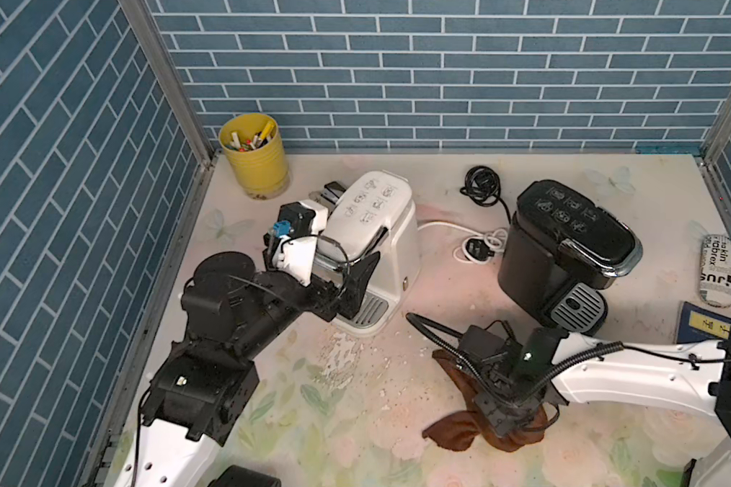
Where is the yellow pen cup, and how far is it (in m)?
(254, 147), 1.039 m
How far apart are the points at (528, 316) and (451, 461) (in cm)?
28.4
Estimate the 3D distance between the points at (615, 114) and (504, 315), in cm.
53.8
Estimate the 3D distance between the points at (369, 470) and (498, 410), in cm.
23.0
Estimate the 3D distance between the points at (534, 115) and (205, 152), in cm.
76.6
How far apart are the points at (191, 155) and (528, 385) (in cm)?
97.5
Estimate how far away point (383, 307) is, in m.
0.951
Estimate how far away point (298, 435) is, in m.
0.839
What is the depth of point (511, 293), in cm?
100.6
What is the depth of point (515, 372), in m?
0.618
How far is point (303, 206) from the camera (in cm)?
58.4
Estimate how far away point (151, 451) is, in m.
0.462
